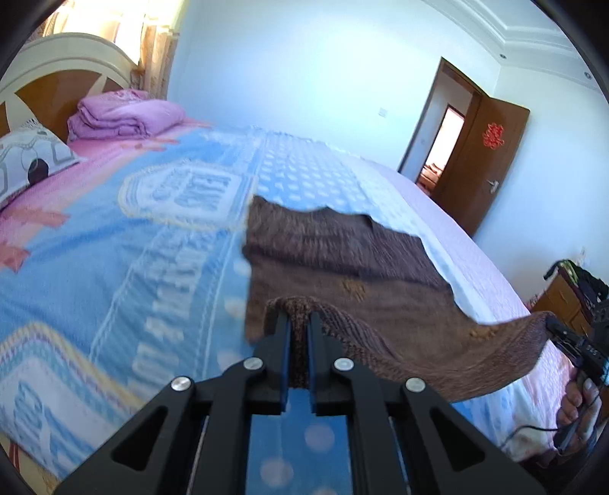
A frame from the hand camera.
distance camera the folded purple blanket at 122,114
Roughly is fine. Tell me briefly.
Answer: Close to 0.60 m.
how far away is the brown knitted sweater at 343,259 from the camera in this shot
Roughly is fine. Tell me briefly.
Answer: It's 0.41 m away.
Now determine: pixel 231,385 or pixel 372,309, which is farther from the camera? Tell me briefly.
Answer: The more distant is pixel 372,309.
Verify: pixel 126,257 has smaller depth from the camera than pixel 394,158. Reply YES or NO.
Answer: YES
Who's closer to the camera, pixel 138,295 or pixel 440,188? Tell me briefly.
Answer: I'd say pixel 138,295.
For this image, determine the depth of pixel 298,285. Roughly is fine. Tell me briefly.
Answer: Roughly 0.33 m from the viewpoint.
